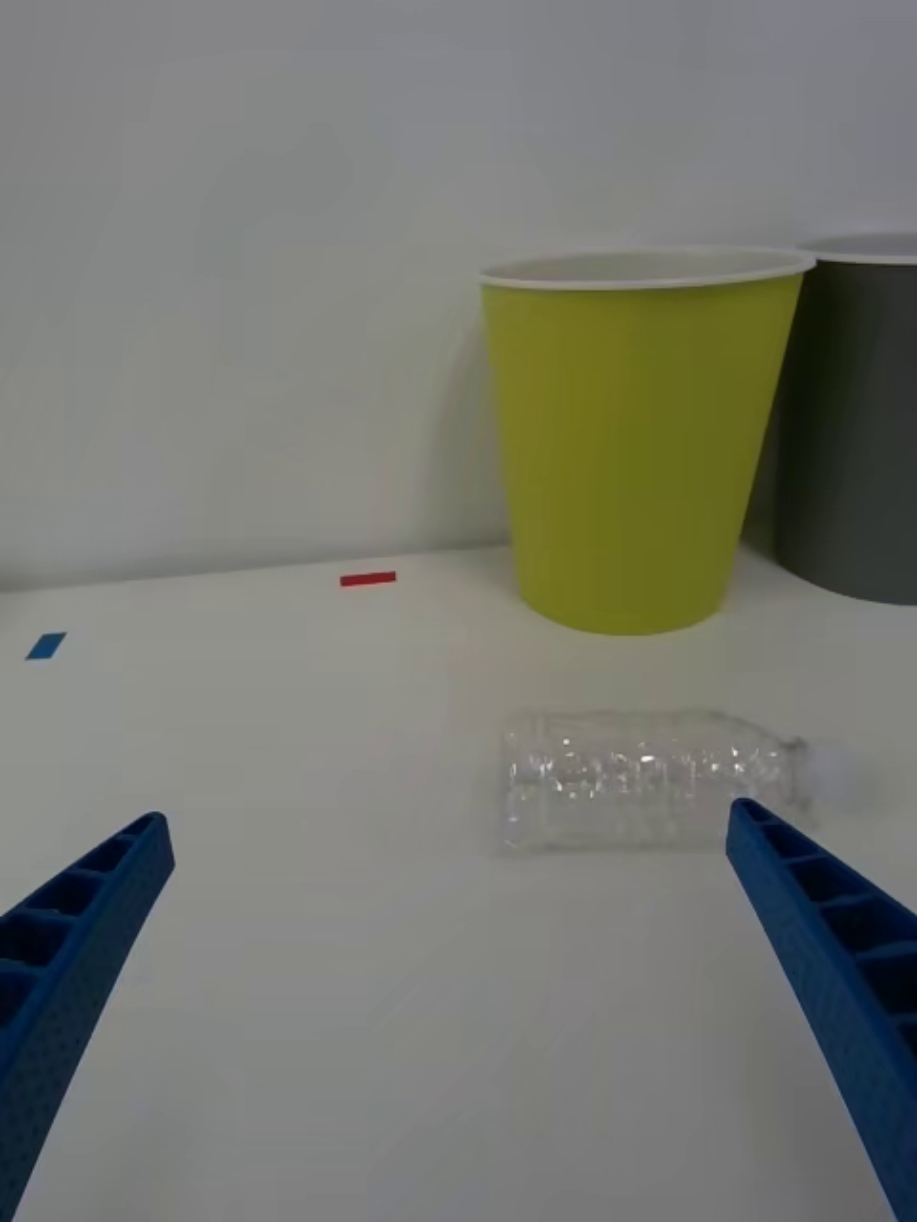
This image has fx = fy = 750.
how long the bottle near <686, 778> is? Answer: 14.3 cm
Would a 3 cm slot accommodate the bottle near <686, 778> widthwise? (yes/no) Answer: No
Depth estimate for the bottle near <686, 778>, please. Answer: 34.0 cm
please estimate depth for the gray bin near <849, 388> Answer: 48.5 cm
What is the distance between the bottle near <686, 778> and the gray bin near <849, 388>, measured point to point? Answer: 30.4 cm
